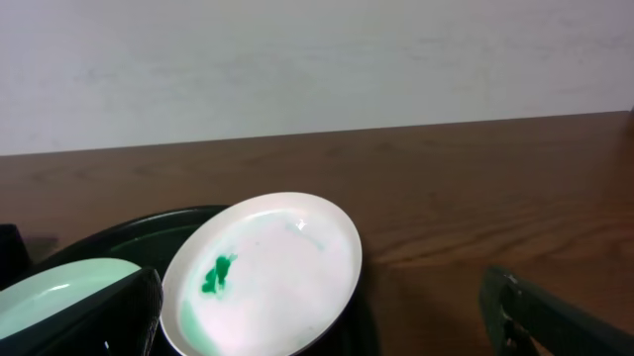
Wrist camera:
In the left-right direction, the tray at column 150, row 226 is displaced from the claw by 0.198 m left.
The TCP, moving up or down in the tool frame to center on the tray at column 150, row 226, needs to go 0.143 m down.
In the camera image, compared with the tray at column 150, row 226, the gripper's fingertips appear lower.
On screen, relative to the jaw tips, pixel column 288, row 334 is lower.
